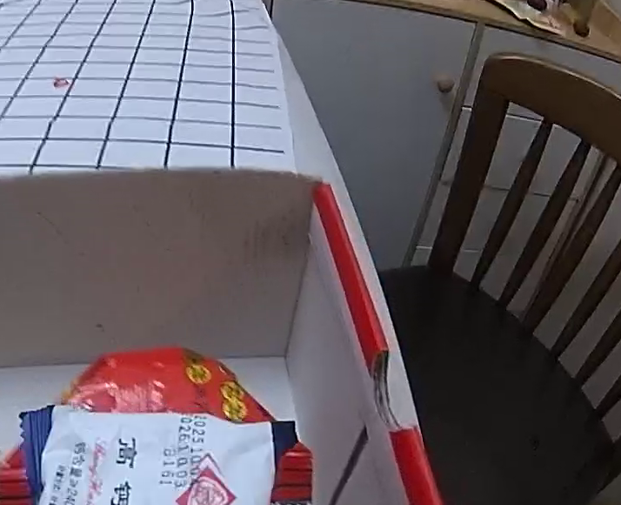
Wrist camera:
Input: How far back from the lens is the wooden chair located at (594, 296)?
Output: 79.5 cm
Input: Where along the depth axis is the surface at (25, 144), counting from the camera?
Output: 45.5 cm
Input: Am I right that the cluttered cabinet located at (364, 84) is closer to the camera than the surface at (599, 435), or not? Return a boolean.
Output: false
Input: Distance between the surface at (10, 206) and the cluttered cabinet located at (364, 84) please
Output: 70.8 cm
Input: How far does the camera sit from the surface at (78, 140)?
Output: 46.7 cm
